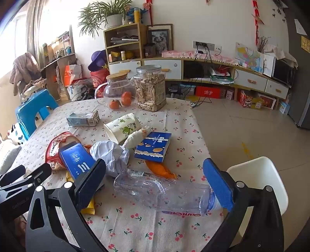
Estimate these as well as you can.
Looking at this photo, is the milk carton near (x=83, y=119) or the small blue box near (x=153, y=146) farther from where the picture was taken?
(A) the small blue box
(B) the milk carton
(B) the milk carton
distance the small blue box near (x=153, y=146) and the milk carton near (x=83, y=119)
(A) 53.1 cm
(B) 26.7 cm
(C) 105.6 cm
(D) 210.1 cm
(B) 26.7 cm
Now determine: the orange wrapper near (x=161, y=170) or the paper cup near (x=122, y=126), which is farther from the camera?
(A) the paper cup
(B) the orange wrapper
(A) the paper cup
